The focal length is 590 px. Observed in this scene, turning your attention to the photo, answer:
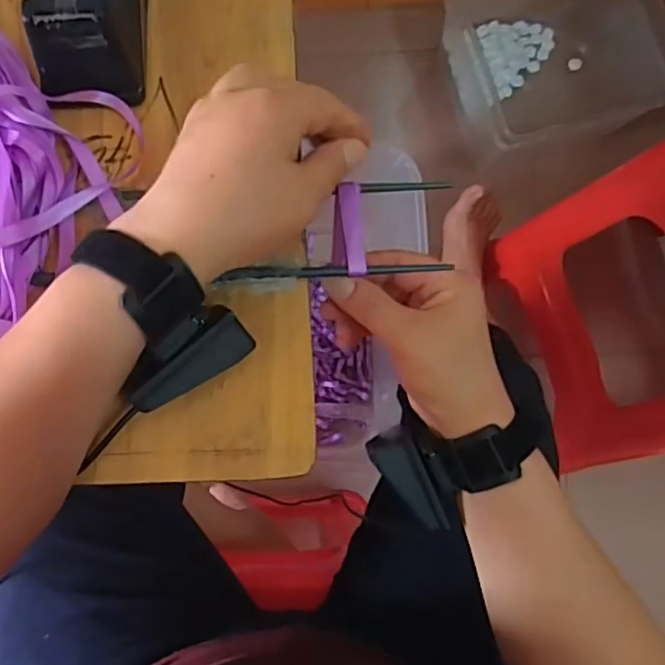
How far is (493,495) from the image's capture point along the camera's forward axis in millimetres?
373

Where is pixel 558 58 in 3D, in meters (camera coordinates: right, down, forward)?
(0.387, -0.489, 1.238)

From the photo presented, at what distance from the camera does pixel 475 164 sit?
1.19m

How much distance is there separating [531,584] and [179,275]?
0.912 ft

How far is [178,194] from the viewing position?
10.59 inches

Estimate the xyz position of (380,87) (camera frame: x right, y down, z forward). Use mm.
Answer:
(74, -478, 1267)

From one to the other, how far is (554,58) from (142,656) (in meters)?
1.23

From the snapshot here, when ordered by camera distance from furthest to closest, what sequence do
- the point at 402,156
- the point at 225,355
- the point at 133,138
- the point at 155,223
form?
the point at 402,156
the point at 133,138
the point at 225,355
the point at 155,223

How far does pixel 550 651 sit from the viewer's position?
36.4cm

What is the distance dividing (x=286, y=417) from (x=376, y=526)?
0.881ft

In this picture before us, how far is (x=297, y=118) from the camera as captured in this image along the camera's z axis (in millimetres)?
289

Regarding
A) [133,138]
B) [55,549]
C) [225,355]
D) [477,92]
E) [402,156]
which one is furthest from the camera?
[477,92]

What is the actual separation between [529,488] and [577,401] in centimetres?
62.7

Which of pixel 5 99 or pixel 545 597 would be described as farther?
pixel 545 597

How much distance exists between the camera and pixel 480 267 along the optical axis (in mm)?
1057

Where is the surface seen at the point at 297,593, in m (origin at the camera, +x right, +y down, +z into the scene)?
(-0.044, 0.292, 0.633)

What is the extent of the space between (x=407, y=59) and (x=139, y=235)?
112.6 centimetres

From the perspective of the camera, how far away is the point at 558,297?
3.145ft

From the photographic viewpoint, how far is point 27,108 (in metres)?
0.32

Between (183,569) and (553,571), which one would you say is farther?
(183,569)

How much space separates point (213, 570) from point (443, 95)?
1.07m

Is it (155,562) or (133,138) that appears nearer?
(133,138)

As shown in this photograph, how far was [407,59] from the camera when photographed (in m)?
1.26
